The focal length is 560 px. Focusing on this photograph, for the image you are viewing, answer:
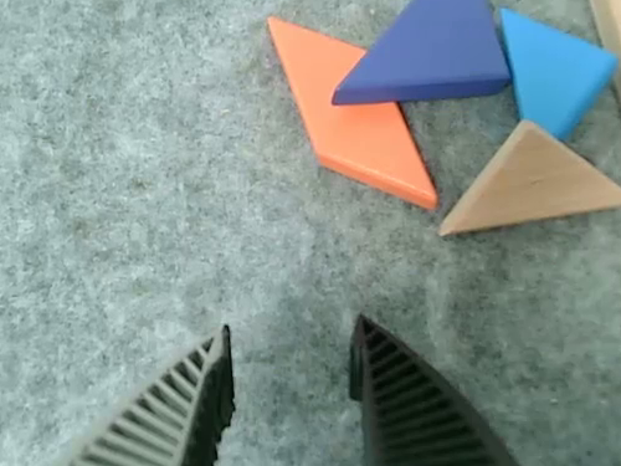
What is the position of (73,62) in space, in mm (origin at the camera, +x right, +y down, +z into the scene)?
(-71, -51, 167)

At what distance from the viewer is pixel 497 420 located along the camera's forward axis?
14.0 cm

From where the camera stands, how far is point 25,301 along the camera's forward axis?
0.501ft

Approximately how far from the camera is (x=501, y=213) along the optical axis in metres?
0.140

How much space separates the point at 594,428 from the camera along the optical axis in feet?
0.454

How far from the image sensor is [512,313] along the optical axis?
14.5 centimetres

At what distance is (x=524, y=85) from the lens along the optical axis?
0.147m

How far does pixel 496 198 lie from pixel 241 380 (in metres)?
0.078

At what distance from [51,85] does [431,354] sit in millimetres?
133

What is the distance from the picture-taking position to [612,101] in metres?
0.155

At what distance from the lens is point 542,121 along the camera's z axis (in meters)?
0.144

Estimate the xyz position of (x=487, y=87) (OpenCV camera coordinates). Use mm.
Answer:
(47, -38, 154)

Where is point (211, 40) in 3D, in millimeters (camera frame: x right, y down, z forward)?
(-29, -56, 167)

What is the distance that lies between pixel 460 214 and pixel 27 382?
12.2 centimetres

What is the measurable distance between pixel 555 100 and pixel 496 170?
0.025 meters

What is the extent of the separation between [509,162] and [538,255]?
27mm

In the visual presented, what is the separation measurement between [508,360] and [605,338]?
0.024 m

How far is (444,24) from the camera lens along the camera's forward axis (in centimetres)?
15.4
